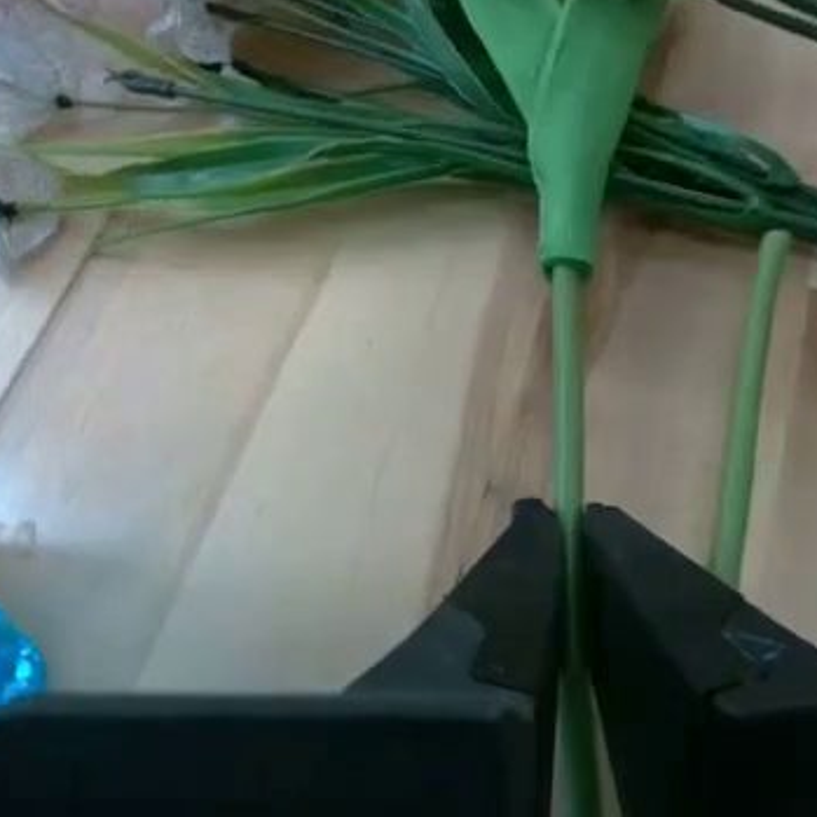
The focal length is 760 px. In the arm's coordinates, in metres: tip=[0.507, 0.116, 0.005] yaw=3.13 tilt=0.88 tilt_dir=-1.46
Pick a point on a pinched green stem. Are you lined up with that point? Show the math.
Pinched green stem: at (565, 396)
Where the gripper would land if it went straight down: (575, 544)
Error right in the image ≈ 0.000 m
Error up in the image ≈ 0.019 m
Image right, in the arm's axes = (cos(yaw), sin(yaw)) = (cos(3.13), sin(3.13)) = (-1.000, 0.012)
Image up, in the arm's axes = (-sin(yaw), cos(yaw)) = (-0.012, -1.000)
Move = error right * image right + error up * image up = 0.000 * (-1.000, 0.012) + 0.019 * (-0.012, -1.000) = (0.000, -0.019) m
Target = tip + move = (0.507, 0.116) + (0.000, -0.019) = (0.507, 0.097) m
Distance to move = sqrt(0.000^2 + (-0.019)^2) = 0.019 m
Lined up (within 0.02 m)? 0.019 < 0.02, so yes
